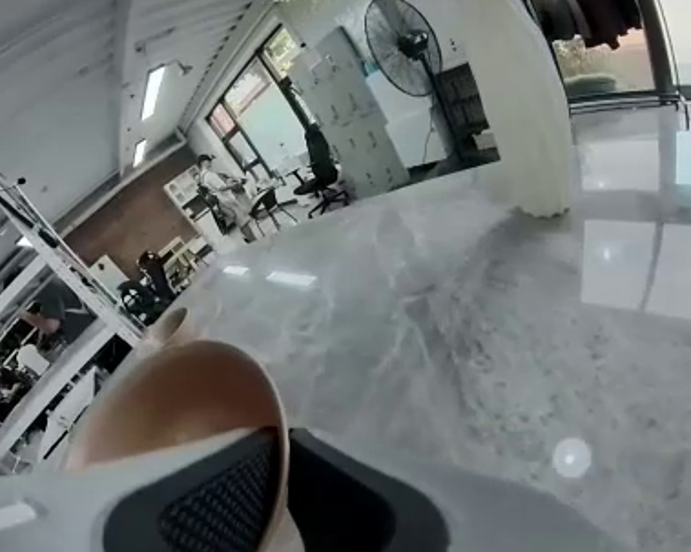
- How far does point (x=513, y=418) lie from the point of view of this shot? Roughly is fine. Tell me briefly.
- Point (x=513, y=418) appears at a camera distance of 15 cm.
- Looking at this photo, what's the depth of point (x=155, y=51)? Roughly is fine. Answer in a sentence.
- As far as I can tell, point (x=155, y=51) is 221 cm from the camera.
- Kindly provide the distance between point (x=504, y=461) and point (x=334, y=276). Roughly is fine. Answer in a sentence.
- A straight line from point (x=504, y=461) to point (x=334, y=276) would be 28 cm long.
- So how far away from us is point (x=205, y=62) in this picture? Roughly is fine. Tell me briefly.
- Looking through the camera, point (x=205, y=62) is about 341 cm away.
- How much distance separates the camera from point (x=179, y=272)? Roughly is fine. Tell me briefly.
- The camera depth at point (x=179, y=272) is 422 cm.
